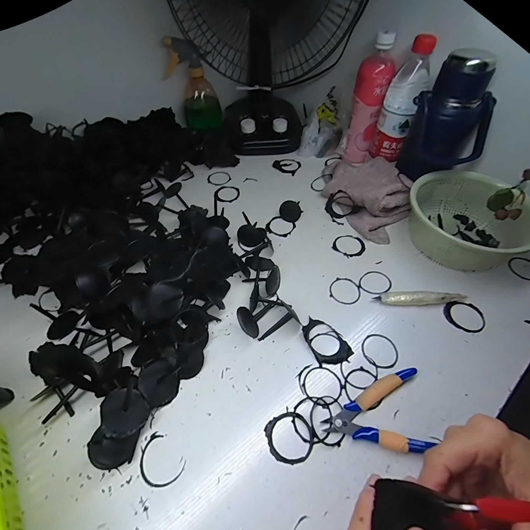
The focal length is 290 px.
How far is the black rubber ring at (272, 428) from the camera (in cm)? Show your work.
Edge pixels: (290, 411), (290, 465)
True size parallel to the image plane ≈ 5.6 cm
Size in the image = 465 − 411 = 54 px
Depth = focal length × true size / size in the image = 290 × 5.6 / 54 = 30.1 cm
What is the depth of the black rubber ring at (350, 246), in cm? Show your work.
Edge pixels: (331, 247), (365, 247)
True size parallel to the image plane ≈ 5.6 cm
Size in the image = 365 − 331 = 34 px
Depth = focal length × true size / size in the image = 290 × 5.6 / 34 = 47.8 cm
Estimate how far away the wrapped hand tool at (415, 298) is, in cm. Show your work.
Edge pixels: (373, 298), (466, 298)
True size parallel to the image plane ≈ 12.8 cm
Size in the image = 466 − 373 = 93 px
Depth = focal length × true size / size in the image = 290 × 12.8 / 93 = 39.9 cm
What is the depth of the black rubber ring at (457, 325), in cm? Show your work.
Edge pixels: (444, 306), (485, 326)
True size parallel to the image plane ≈ 6.1 cm
Size in the image = √((485 − 444)² + (326 − 306)²) = 46 px
Depth = focal length × true size / size in the image = 290 × 6.1 / 46 = 38.5 cm
